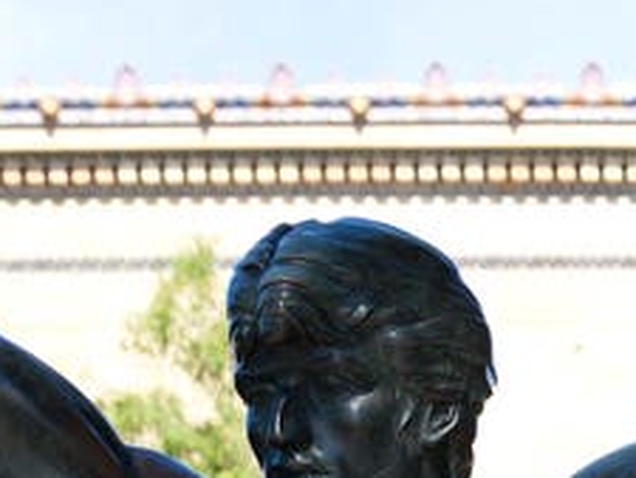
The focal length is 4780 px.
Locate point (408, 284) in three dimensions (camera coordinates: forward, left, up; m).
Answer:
(3.76, -0.07, -0.04)

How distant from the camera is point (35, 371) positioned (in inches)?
153

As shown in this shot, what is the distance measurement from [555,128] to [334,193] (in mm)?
2408

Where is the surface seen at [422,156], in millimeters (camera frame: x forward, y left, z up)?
(49761, -1089, 854)

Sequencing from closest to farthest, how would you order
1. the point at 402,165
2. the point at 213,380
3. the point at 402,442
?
the point at 402,442 < the point at 213,380 < the point at 402,165

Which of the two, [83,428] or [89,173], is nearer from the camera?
[83,428]

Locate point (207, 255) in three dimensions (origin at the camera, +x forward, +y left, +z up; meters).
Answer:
(38.45, 0.89, -0.14)

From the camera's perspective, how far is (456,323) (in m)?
3.78

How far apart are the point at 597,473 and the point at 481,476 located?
145ft

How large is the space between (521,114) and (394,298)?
4645 cm

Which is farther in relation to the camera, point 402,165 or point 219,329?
point 402,165

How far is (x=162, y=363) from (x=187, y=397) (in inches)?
18.0

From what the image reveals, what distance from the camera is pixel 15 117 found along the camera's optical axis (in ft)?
165

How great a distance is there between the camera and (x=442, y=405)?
3779 millimetres

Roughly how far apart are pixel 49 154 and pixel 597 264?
19.3 feet

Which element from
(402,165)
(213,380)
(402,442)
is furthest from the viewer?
(402,165)

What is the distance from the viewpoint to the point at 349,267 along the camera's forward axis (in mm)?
3756

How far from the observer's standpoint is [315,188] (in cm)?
5014

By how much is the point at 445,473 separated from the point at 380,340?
0.13 metres

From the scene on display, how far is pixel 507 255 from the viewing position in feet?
164

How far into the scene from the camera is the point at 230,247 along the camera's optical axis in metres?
49.3

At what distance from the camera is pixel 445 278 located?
3.79m

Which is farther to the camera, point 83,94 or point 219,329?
point 83,94
